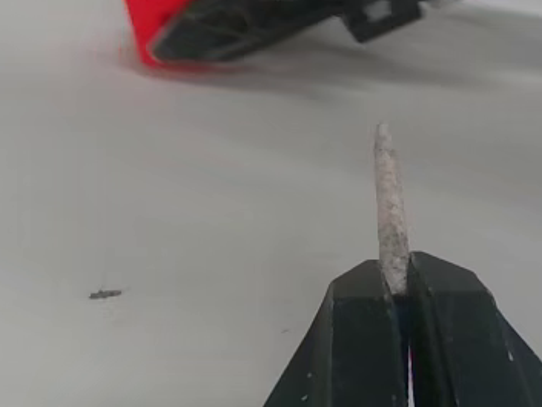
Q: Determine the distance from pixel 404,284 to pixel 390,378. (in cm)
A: 2.3 centimeters.
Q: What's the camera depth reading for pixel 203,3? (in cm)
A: 21.2 centimeters.
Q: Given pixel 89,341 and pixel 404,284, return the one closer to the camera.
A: Pixel 404,284.
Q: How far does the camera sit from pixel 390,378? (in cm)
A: 6.5 centimeters.
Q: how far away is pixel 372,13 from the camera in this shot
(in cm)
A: 21.8 centimeters.
